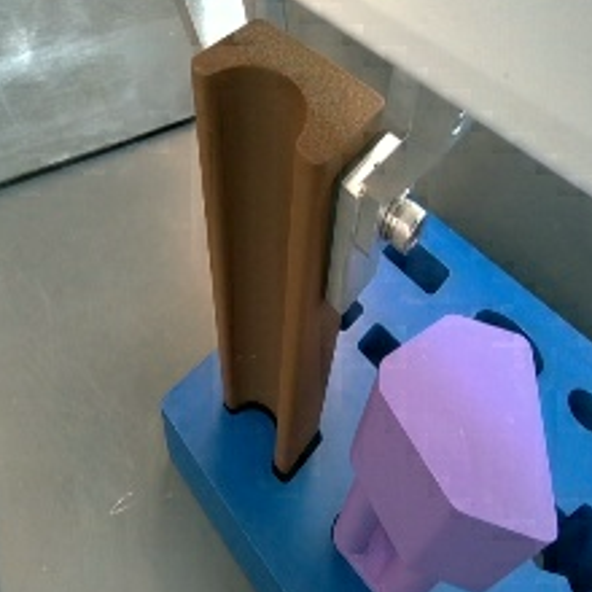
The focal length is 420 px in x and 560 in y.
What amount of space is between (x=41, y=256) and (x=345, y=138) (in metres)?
0.319

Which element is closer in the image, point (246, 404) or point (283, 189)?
point (283, 189)

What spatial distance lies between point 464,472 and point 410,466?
0.047 ft

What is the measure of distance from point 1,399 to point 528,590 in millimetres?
318

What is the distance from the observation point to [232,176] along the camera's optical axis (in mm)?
136

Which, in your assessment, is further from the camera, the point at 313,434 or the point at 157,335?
the point at 157,335

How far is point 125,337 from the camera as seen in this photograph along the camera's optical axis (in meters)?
0.303

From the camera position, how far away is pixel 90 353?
0.961 feet

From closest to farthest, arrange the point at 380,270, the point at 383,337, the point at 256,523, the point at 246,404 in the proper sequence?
the point at 256,523, the point at 246,404, the point at 383,337, the point at 380,270

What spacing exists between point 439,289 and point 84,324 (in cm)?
25.8

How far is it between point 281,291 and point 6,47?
0.369 metres

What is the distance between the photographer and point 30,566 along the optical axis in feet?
0.724

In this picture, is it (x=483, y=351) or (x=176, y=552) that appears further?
(x=176, y=552)

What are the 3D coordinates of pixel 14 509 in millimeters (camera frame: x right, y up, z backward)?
(-165, -95, -234)

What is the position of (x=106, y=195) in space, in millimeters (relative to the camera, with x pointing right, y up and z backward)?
(-175, 70, -378)

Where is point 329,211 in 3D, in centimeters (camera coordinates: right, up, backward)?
(0.9, 1.7, -11.1)

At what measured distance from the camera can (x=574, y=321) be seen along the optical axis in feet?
1.069

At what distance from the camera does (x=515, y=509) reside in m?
0.113

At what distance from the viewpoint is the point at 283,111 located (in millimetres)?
120

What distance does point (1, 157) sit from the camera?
0.363 m

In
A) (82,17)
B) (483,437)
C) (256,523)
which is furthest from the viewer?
(82,17)

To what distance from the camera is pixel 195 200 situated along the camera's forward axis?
0.389m

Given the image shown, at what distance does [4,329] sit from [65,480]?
110mm
